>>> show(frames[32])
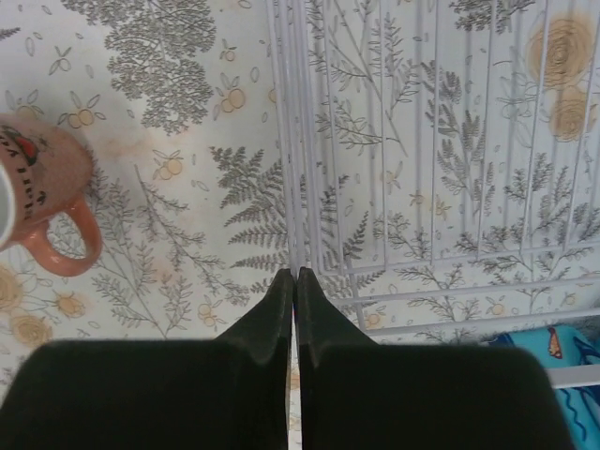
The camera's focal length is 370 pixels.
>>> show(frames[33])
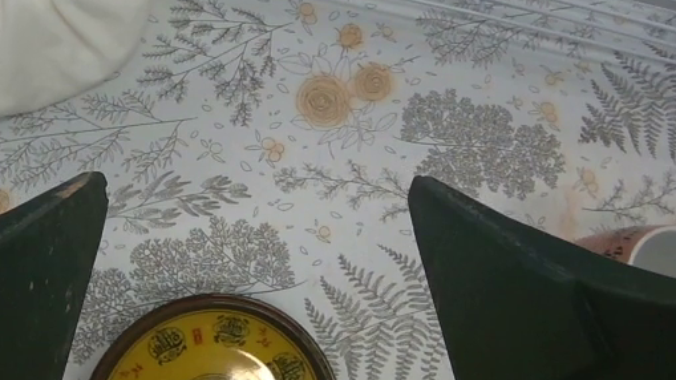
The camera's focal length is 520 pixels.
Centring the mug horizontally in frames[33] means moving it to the left.
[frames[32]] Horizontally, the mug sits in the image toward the left.
